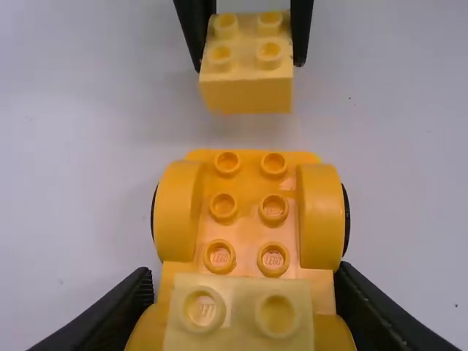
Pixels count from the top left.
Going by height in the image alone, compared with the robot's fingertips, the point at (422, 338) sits lower.
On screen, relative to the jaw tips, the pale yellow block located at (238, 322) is lower.
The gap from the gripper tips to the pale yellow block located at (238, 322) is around 3 centimeters.
